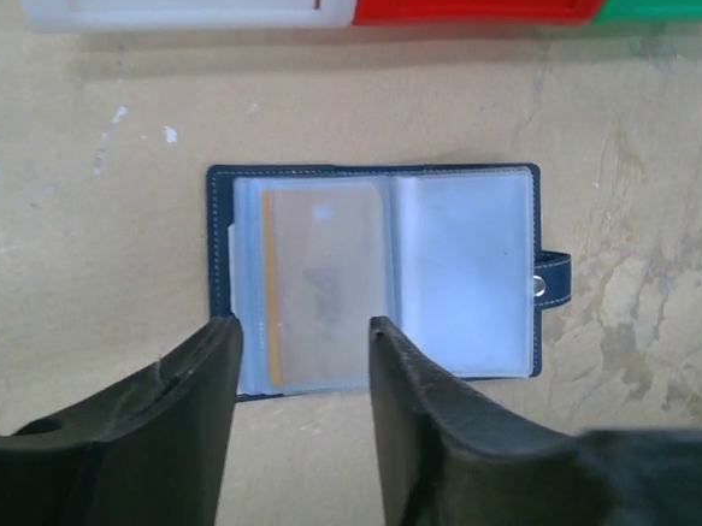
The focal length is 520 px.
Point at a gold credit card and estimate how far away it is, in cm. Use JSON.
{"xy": [326, 279], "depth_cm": 22.9}
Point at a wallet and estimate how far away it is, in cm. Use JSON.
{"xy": [348, 243], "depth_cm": 23.1}
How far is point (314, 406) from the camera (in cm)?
24.1
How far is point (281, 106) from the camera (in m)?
0.233
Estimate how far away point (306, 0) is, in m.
0.199
